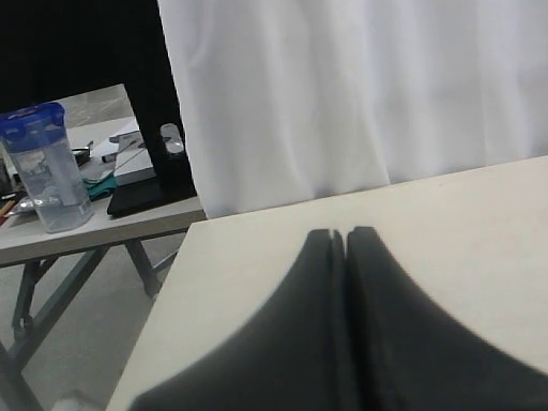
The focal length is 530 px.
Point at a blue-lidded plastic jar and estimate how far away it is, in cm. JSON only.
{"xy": [32, 131], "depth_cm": 72.3}
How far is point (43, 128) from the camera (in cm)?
72.7
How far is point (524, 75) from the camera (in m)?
0.691
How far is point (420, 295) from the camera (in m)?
0.086
